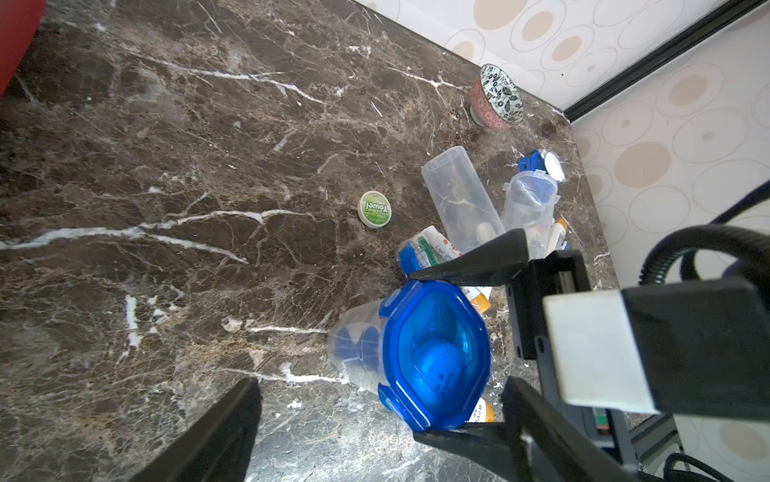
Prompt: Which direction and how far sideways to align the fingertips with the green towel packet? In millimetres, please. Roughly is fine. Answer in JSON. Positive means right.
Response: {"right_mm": -8}

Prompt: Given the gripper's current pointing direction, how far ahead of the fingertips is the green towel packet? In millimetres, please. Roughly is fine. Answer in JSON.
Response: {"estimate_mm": 264}

